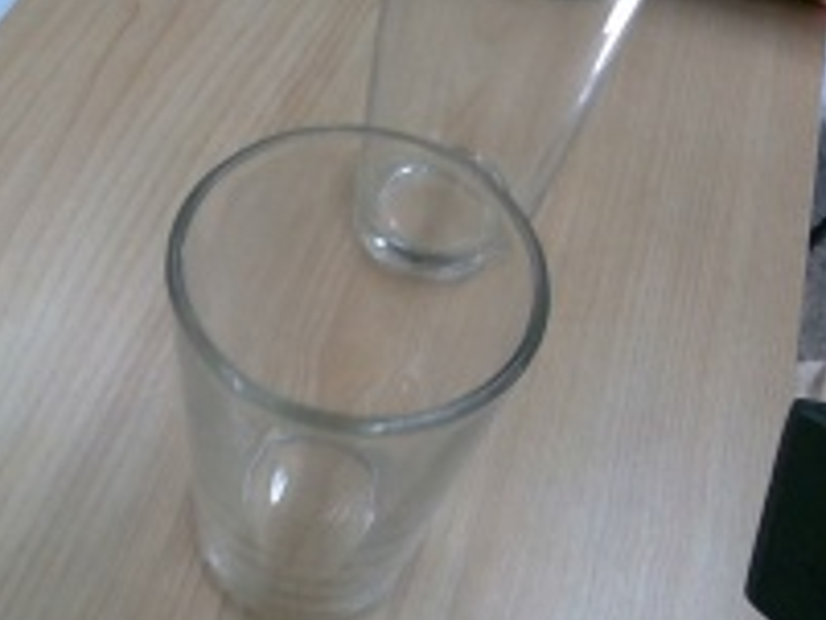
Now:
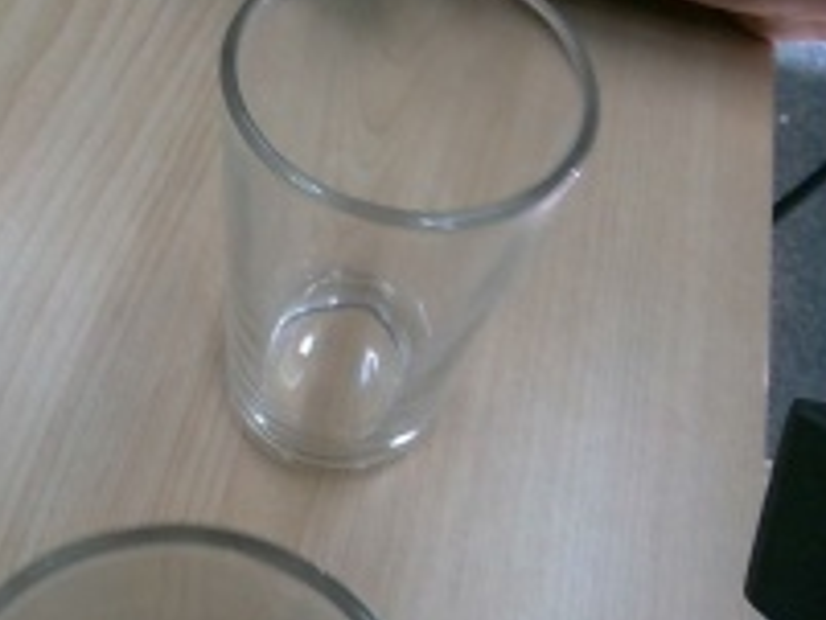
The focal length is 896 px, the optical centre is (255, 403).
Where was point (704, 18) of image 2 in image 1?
out of view
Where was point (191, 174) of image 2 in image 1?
[325, 67]
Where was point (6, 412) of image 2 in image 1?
[167, 222]
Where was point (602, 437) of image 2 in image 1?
[660, 283]
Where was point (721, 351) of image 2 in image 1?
[767, 230]
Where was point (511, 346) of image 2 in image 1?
[587, 212]
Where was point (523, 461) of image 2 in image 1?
[592, 295]
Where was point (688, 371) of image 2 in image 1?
[738, 243]
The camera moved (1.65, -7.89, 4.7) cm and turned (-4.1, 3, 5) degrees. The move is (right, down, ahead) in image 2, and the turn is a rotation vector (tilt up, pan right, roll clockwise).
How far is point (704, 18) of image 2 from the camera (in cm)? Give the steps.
Match in image 1: out of view, so can't triangulate
Depth ≈ 31.5 cm
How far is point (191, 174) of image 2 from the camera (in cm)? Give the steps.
Match in image 1: (325, 67)
Lens distortion: small
Corrected for the turn = (325, 67) rotated by (4.1, -3, -5) degrees = (246, -10)
Parallax in y = -10 - 174 = -184 px
Pixels from centre = -10 - 403 = -413 px
Depth = (focal length × move down - pixels from centre × move ahead) / parallax = (896 × (-7.89) - (-413) × 4.7) / (-184) = (-7069.44 - (-1941.1)) / (-184) = -5128.34 / (-184) = 27.9 cm
